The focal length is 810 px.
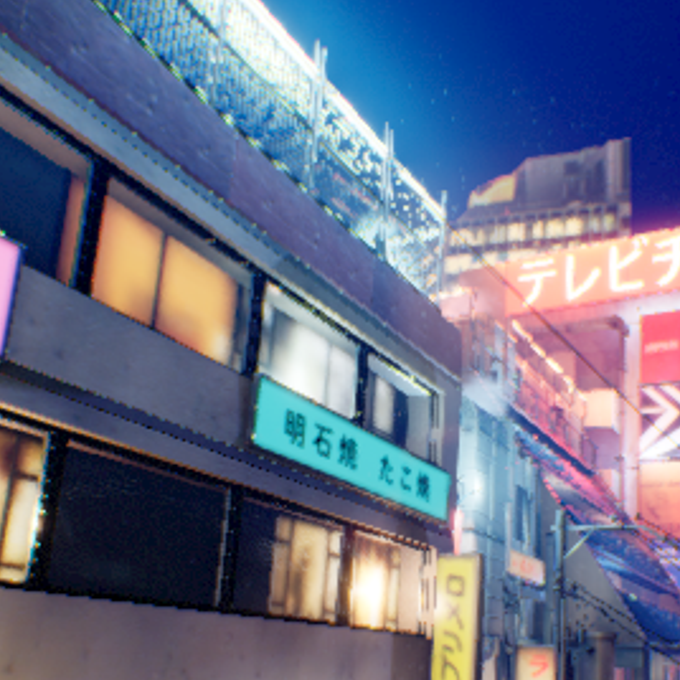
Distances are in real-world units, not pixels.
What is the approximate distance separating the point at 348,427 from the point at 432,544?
345 centimetres

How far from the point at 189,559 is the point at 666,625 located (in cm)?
2424

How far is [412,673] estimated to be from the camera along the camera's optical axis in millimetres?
13078

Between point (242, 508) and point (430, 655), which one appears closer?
point (242, 508)

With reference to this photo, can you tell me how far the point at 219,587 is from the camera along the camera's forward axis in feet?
34.4

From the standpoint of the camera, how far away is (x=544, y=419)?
127 ft

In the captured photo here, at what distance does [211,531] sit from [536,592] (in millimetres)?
14913

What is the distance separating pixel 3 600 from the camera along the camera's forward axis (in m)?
7.24

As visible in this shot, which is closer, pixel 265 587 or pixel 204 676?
pixel 204 676

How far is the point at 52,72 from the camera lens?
8850 mm

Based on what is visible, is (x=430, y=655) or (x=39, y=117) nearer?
(x=39, y=117)

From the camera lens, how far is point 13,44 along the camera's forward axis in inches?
336

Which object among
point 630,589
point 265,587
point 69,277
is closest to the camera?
point 69,277

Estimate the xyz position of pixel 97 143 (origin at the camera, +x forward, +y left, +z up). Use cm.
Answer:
(919, 248, 193)

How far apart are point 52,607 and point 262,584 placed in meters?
4.07

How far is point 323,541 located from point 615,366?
131 ft

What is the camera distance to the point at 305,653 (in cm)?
1073

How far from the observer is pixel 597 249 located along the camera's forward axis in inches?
2057

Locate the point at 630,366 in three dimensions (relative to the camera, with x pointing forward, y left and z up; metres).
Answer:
(48.22, -17.63, -1.87)

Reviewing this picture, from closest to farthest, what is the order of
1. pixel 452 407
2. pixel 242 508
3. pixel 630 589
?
pixel 242 508, pixel 452 407, pixel 630 589

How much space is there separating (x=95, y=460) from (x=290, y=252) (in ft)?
14.0

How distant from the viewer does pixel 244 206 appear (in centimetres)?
1111

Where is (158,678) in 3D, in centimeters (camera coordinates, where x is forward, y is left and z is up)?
(852, 197, -373)
